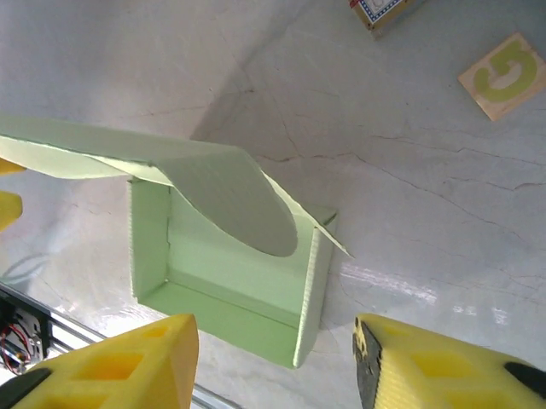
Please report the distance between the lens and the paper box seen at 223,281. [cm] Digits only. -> 28.6
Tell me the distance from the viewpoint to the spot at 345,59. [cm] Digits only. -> 20.3
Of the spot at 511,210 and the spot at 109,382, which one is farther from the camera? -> spot at 511,210
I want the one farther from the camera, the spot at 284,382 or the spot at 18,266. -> spot at 18,266
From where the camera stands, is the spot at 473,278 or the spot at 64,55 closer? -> spot at 473,278
